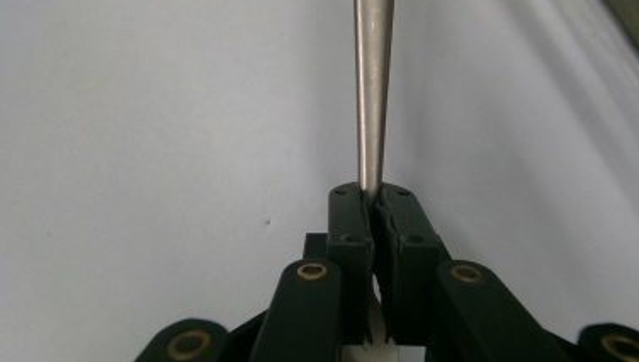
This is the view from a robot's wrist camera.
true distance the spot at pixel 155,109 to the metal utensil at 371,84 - 3.4 inches
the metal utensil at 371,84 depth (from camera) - 3.2 inches
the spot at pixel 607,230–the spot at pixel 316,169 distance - 3.9 inches
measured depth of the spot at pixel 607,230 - 4.7 inches
